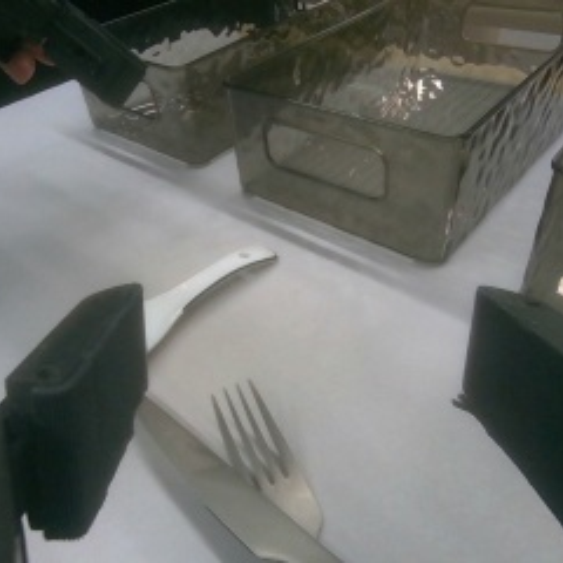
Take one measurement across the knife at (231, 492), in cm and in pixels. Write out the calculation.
Real span ≈ 1.6 cm
Endpoints: (213, 513), (241, 481)
Span in the image = √((241 − 213)² + (513 − 481)²) = 43 px
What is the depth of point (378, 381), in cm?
22.6
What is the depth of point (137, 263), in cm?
30.7
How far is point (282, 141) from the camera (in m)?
0.299
